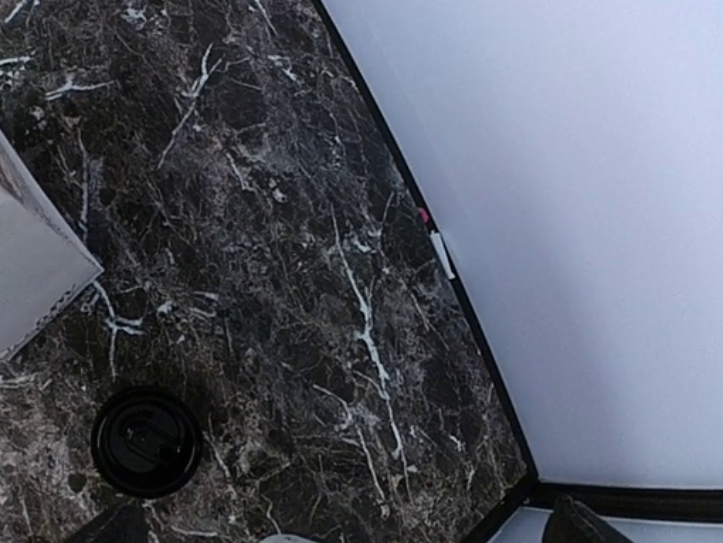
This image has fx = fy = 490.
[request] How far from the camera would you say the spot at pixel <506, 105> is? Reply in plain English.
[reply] Along the camera's viewing axis, the spot at pixel <506, 105> is 48.5 centimeters out.
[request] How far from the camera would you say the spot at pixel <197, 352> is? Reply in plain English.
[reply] Along the camera's viewing axis, the spot at pixel <197, 352> is 40.5 centimeters out.
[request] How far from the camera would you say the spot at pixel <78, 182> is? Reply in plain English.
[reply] Along the camera's viewing axis, the spot at pixel <78, 182> is 37.7 centimeters out.
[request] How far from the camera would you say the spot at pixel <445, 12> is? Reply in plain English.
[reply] Along the camera's viewing axis, the spot at pixel <445, 12> is 49.0 centimeters out.
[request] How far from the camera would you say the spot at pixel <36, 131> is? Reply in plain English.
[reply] Along the camera's viewing axis, the spot at pixel <36, 131> is 36.2 centimeters out.
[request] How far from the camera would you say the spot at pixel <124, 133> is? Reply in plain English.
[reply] Along the camera's viewing axis, the spot at pixel <124, 133> is 41.1 centimeters out.
